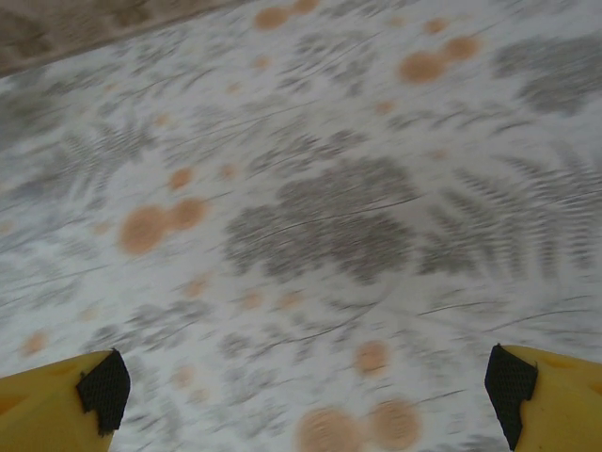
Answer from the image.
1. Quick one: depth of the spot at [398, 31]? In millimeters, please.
352 millimeters
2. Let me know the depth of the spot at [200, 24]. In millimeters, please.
422 millimeters
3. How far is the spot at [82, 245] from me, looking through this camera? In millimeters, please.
320 millimeters
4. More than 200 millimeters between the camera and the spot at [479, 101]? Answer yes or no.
yes
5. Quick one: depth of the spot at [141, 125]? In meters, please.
0.369 meters
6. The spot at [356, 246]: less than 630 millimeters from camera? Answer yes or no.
yes
